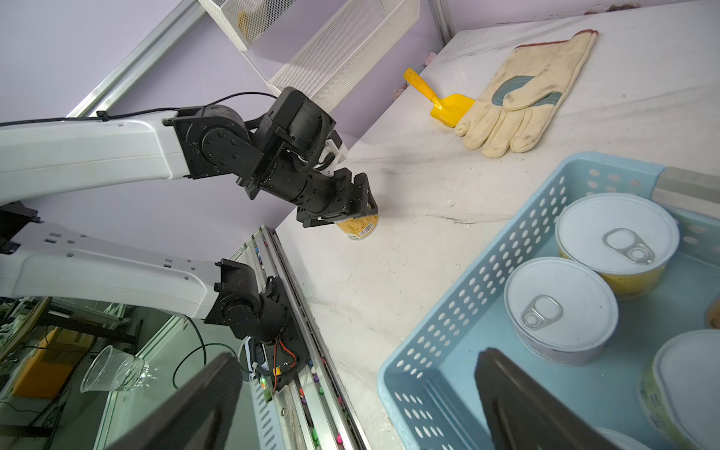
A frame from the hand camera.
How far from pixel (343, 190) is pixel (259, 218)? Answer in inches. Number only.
16.2
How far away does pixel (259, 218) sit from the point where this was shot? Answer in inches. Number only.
27.4
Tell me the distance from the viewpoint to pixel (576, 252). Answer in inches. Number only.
8.9
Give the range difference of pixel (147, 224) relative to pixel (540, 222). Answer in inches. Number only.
12.0
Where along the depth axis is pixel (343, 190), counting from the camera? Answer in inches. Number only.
14.6
